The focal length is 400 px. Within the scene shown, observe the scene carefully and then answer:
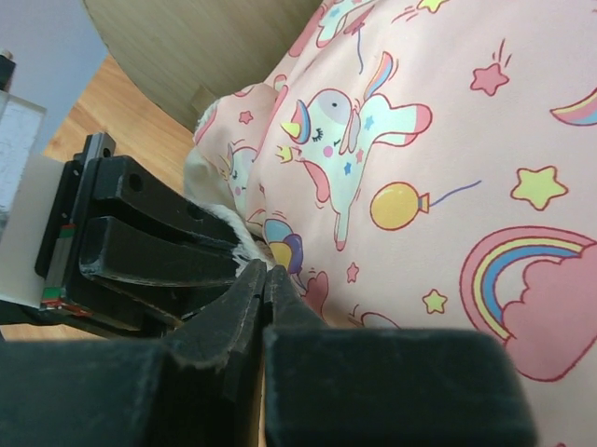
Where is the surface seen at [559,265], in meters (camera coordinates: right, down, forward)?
(0.057, 0.009, 0.089)

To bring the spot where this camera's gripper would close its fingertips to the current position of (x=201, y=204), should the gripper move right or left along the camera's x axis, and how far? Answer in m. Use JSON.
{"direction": "left", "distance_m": 0.035}

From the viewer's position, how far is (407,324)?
0.106 metres

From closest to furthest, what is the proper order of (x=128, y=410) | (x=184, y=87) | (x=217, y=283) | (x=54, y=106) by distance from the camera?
(x=128, y=410) < (x=217, y=283) < (x=184, y=87) < (x=54, y=106)

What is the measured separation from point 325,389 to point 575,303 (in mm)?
80

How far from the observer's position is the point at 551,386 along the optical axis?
88 millimetres

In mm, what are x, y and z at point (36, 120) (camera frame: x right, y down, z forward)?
(-73, -29, 108)

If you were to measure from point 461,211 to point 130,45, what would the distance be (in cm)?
17.2

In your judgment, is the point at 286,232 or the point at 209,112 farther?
the point at 209,112

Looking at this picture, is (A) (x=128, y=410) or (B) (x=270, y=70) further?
(B) (x=270, y=70)

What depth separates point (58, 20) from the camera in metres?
0.523

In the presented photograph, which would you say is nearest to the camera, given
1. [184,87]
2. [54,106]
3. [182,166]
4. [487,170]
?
[487,170]

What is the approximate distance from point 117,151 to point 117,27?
30.2 centimetres

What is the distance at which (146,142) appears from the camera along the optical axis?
0.436 metres

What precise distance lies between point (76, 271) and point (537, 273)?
0.140m

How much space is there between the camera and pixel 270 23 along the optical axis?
0.740 feet

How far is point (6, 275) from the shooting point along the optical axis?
127 mm

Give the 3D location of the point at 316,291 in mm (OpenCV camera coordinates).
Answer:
(6, 23, 137)

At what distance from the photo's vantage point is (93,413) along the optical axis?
0.030 m

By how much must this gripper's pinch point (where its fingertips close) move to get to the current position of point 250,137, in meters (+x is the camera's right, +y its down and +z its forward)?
(-0.009, -0.054, 0.023)

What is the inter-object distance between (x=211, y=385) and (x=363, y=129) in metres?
0.099

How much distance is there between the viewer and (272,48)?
0.236m

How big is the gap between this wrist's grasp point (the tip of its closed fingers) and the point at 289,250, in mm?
12

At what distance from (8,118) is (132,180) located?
0.193ft

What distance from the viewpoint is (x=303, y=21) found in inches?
9.34

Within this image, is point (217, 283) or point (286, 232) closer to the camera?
point (286, 232)

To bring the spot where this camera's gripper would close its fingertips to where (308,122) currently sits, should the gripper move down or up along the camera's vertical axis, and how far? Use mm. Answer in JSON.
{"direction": "up", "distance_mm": 54}
